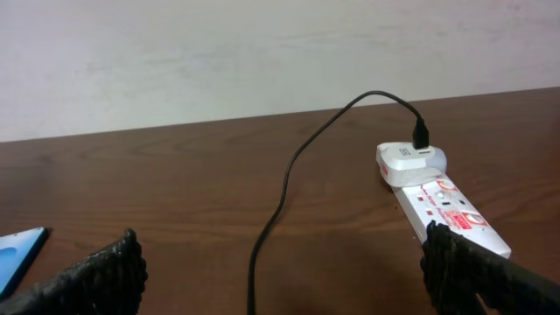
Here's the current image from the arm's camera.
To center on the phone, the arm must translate left.
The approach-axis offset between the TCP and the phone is 20 cm.
